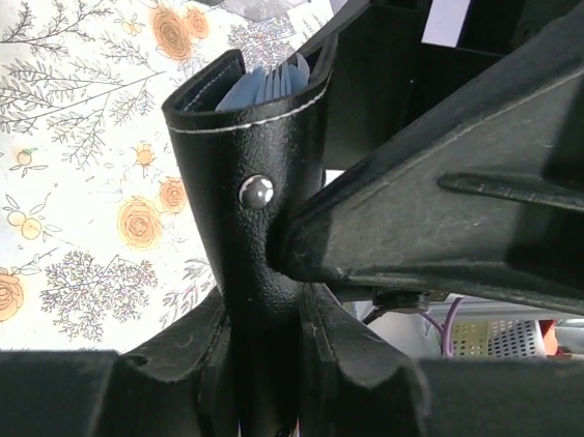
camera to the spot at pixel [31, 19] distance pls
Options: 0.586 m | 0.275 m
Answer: 0.275 m
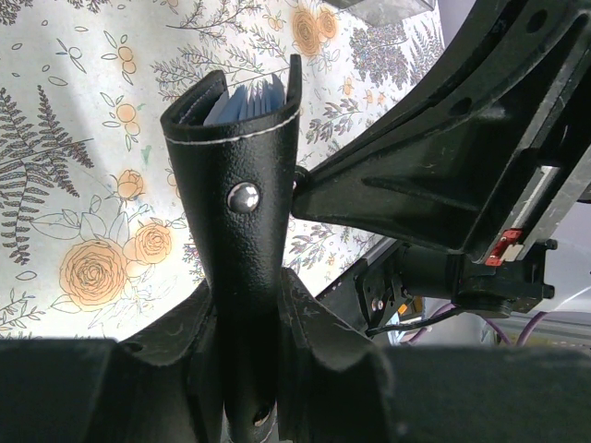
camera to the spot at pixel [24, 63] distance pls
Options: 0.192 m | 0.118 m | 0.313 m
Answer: 0.192 m
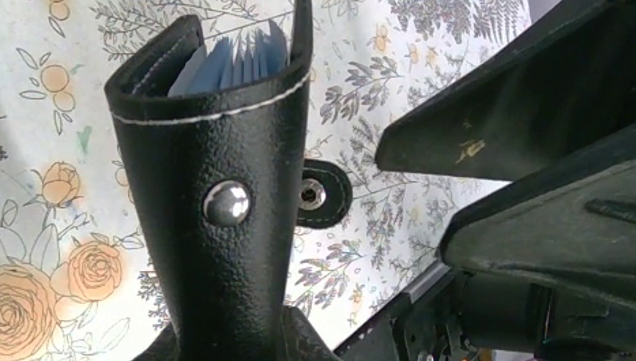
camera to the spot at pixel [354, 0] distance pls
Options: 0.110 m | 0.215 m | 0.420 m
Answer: 0.420 m
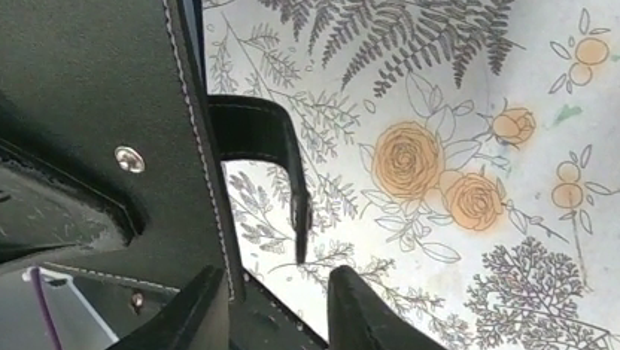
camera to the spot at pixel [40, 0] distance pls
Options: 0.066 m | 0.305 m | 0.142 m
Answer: 0.142 m
